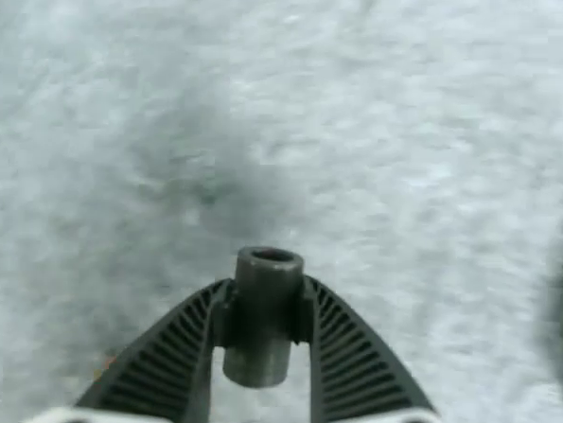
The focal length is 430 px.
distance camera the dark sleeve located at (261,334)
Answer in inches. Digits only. 4.5
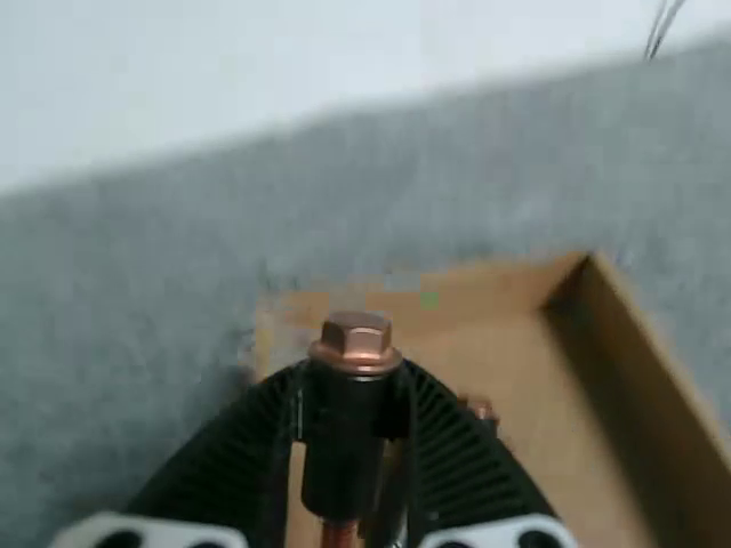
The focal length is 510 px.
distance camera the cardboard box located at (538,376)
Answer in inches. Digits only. 9.4
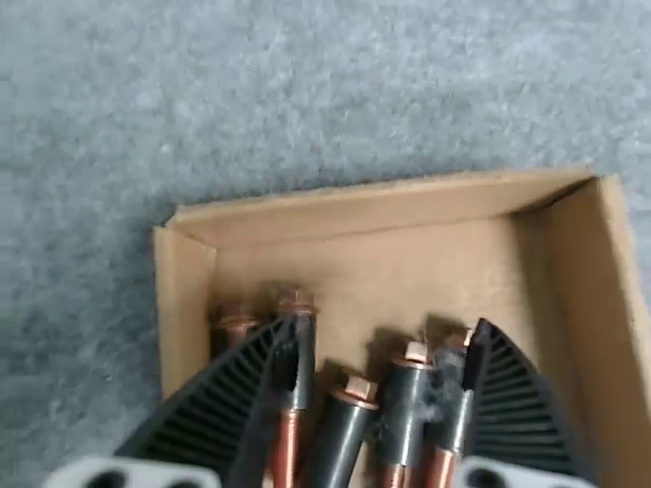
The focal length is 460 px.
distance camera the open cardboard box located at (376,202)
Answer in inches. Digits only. 6.3
